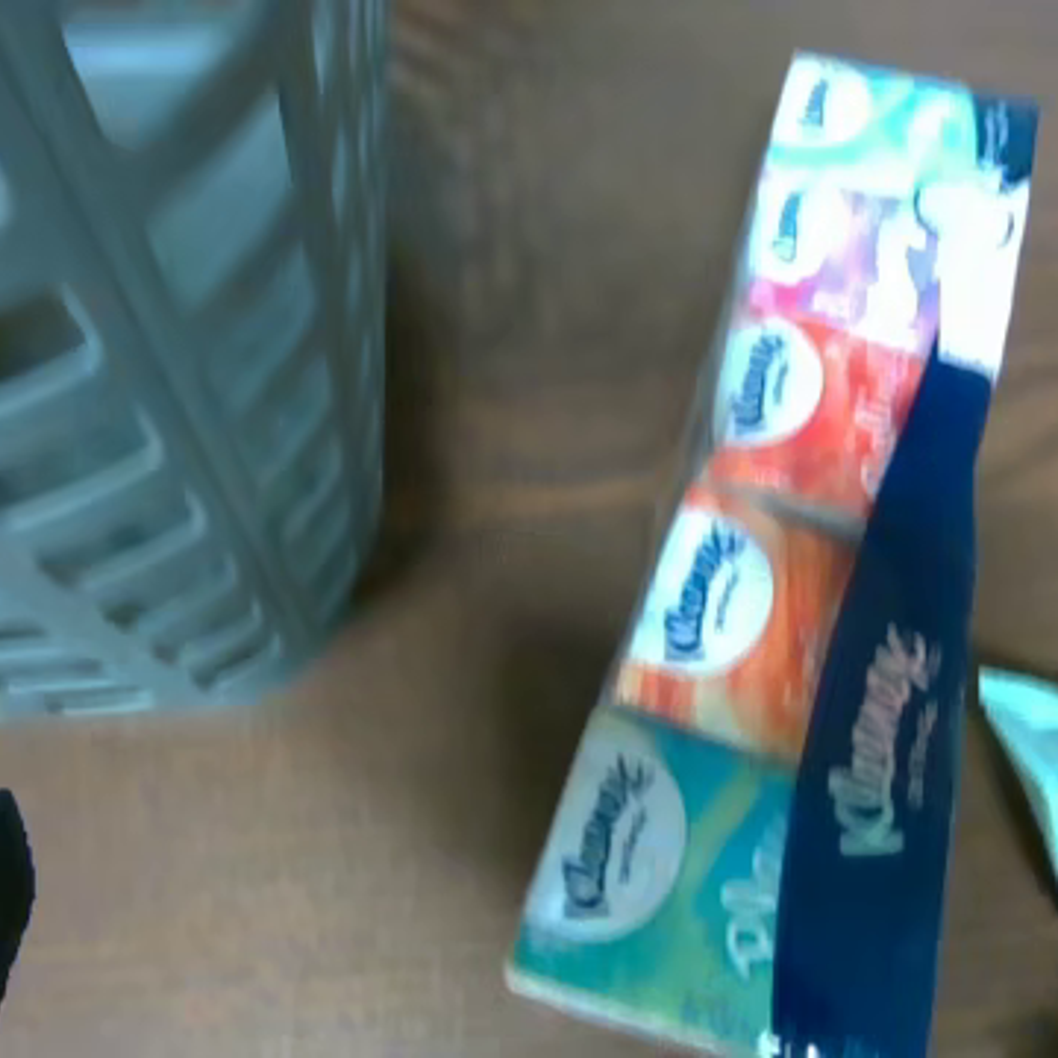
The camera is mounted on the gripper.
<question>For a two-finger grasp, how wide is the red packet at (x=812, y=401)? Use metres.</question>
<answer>about 0.040 m</answer>
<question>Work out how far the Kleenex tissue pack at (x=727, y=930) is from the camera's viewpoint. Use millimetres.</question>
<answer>about 167 mm</answer>
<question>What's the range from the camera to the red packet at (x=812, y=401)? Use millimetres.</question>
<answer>about 214 mm</answer>
